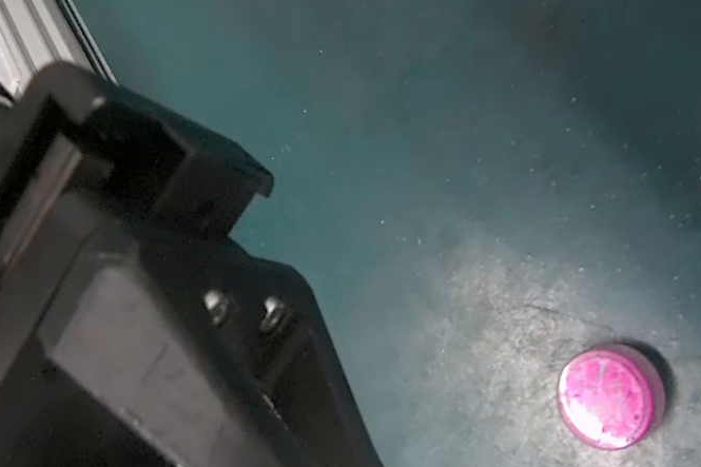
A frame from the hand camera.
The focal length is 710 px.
- need width of the magenta lid near (x=608, y=385)
- about 3.6 centimetres
